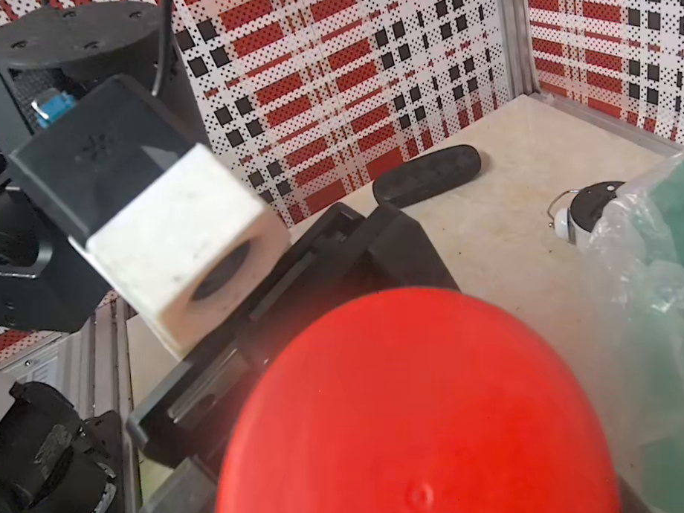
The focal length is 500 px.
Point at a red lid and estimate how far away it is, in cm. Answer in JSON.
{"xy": [419, 508], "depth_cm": 7.1}
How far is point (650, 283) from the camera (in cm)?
17.8
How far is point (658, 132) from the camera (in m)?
0.733
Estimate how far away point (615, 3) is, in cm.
68.1
